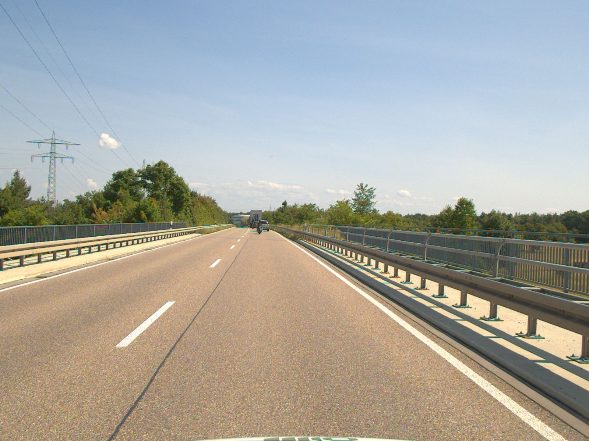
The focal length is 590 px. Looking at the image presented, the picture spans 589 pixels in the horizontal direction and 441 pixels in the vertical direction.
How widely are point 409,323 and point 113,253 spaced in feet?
56.4

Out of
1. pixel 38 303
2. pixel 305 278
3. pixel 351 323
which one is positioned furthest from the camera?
pixel 305 278

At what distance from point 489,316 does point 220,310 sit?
4.25m

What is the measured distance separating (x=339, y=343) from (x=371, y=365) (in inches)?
41.0

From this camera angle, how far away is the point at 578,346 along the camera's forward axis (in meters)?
7.02

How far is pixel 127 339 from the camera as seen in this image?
742 cm

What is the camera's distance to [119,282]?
14.0 meters

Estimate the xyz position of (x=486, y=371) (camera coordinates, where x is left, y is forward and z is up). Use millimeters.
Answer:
(-1921, 6020, -1447)

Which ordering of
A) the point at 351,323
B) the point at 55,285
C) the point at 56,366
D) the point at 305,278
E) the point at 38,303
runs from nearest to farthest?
the point at 56,366 < the point at 351,323 < the point at 38,303 < the point at 55,285 < the point at 305,278

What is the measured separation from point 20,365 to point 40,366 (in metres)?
0.25

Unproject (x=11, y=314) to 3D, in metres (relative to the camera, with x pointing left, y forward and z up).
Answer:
(4.39, 9.13, -1.40)

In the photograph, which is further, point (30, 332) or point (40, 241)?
point (40, 241)

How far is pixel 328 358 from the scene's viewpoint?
21.5 ft

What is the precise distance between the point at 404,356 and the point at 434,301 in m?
4.18

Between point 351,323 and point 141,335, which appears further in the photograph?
point 351,323

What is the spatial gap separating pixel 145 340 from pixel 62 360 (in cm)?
130

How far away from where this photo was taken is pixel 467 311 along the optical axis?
9.69 metres

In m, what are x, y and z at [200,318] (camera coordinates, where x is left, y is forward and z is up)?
(1.44, 9.04, -1.43)

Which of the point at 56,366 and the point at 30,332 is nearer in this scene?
the point at 56,366

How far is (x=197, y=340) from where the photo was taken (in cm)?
758

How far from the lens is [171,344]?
23.7 feet

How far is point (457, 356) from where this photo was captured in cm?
670

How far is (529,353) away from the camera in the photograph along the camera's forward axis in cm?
664
